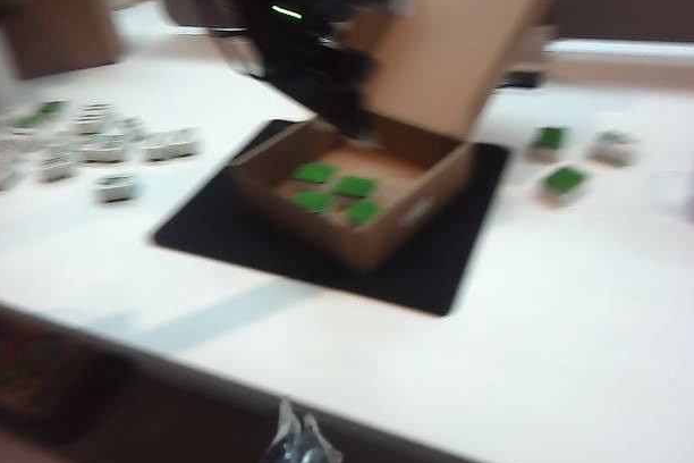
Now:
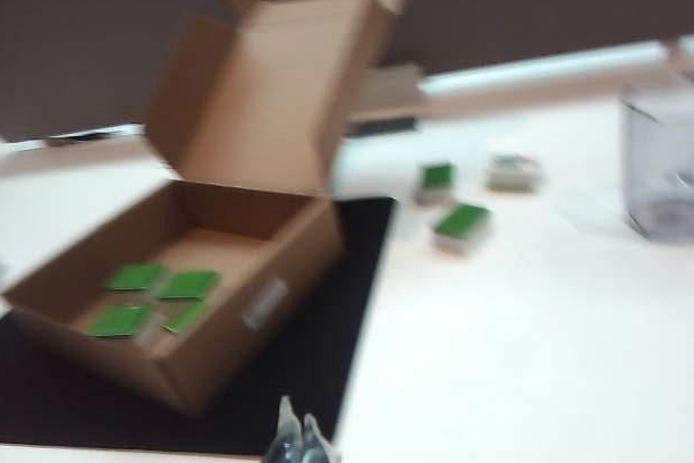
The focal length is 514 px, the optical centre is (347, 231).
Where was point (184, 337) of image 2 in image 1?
[371, 224]
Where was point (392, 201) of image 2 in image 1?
[509, 151]
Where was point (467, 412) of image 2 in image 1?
[543, 307]
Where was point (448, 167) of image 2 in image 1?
[560, 130]
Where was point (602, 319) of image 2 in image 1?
[649, 271]
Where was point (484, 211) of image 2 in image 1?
[582, 175]
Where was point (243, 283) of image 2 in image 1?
[407, 196]
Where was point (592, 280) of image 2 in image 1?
[650, 244]
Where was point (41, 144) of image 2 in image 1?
[205, 32]
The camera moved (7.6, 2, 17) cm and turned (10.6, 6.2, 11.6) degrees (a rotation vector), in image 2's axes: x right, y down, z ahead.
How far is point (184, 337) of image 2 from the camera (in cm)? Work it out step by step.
In image 1: (371, 224)
Lens distortion: small
Corrected for the turn = (371, 224) rotated by (-10.6, -6.2, -11.6) degrees = (323, 320)
Parallax in x = 323 - 184 = 139 px
Pixels from centre = 323 - 347 = -24 px
Depth = (focal length * move right - pixels from centre * move ahead) / parallax = (514 * 7.6 - (-24) * 17) / 139 = (3906.4 - (-408)) / 139 = 4314.4 / 139 = 31.0 cm
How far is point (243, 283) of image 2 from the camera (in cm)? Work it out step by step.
In image 1: (407, 196)
Lens distortion: small
Corrected for the turn = (407, 196) rotated by (-10.6, -6.2, -11.6) degrees = (353, 285)
Parallax in x = 353 - 243 = 110 px
Pixels from centre = 353 - 347 = 6 px
Depth = (focal length * move right - pixels from centre * move ahead) / parallax = (514 * 7.6 - 6 * 17) / 110 = (3906.4 - 102) / 110 = 3804.4 / 110 = 34.6 cm
